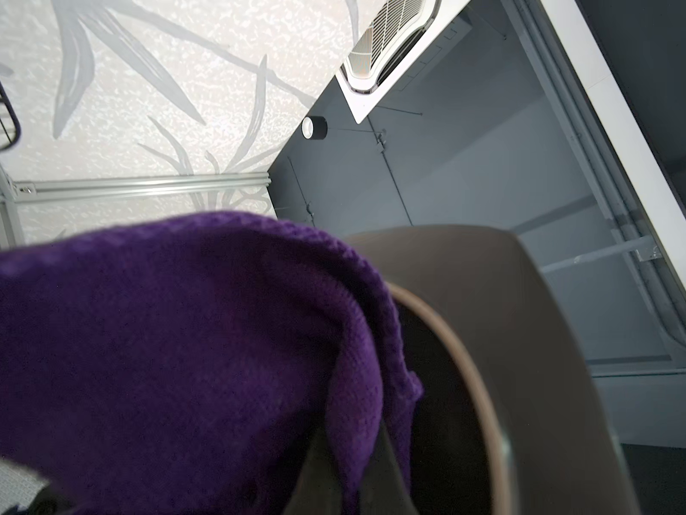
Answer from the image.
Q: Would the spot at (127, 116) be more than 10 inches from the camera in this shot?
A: yes
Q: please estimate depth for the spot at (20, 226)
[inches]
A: 22.3 inches
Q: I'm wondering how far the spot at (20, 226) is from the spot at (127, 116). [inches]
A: 11.6 inches
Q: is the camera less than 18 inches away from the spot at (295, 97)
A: no
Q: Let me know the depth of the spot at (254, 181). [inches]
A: 35.5 inches
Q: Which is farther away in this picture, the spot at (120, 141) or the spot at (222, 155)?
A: the spot at (222, 155)
